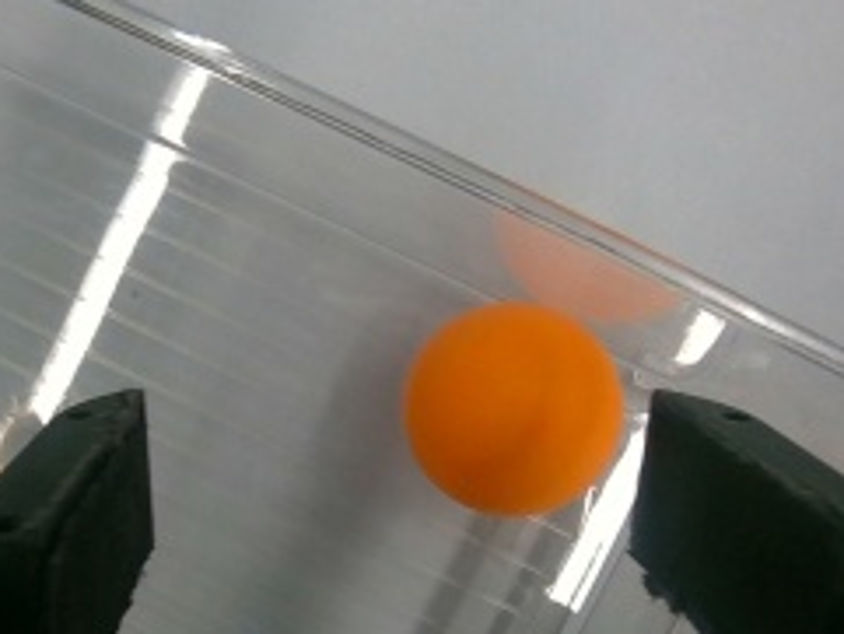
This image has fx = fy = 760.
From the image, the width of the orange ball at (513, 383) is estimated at 3.8 cm.
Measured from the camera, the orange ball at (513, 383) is 13.3 cm away.
